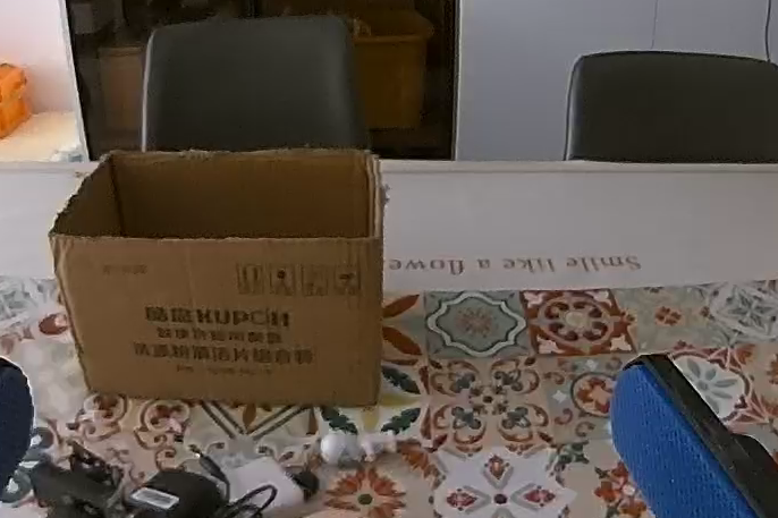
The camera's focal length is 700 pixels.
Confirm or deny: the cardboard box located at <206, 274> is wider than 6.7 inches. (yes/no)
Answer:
Yes
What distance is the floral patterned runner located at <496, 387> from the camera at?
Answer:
20.5 inches
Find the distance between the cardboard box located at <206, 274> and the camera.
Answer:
18.0 inches
